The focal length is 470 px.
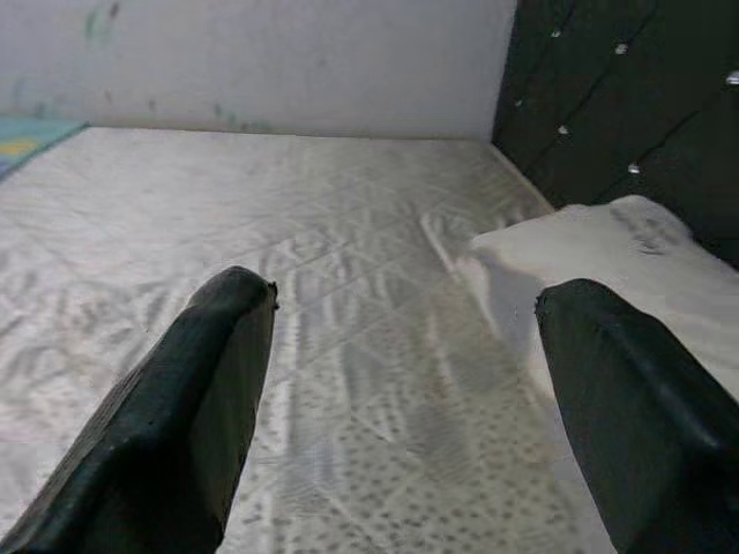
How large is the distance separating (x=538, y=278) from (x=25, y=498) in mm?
616

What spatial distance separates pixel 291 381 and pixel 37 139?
1.129 meters

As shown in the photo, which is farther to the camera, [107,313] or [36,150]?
[36,150]

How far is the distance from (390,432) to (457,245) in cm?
48.0

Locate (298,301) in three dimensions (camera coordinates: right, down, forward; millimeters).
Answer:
(-114, 45, 743)

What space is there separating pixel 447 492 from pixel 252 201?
747 millimetres

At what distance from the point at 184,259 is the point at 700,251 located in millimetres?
785

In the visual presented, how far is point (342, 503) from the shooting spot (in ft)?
1.551

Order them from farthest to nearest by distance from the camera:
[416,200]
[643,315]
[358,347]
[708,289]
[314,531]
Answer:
[416,200], [358,347], [708,289], [314,531], [643,315]

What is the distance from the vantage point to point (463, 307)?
76.9cm

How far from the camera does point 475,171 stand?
1260 millimetres

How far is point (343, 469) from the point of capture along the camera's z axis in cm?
50.5

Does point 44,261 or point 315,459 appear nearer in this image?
point 315,459

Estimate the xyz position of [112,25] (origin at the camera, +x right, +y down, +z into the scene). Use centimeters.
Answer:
(-70.5, -67.6, 128.1)

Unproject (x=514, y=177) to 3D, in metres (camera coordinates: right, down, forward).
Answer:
(0.379, -0.254, 1.244)

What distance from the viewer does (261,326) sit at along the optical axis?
0.299ft

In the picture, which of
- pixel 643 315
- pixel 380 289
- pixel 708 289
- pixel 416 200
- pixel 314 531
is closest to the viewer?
pixel 643 315

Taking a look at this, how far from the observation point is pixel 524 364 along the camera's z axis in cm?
58.3

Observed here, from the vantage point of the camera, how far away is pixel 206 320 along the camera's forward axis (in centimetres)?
7.4

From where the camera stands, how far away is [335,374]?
621 mm

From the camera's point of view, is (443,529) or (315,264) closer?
(443,529)

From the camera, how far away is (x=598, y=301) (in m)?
0.086

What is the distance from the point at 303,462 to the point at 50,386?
0.331 m
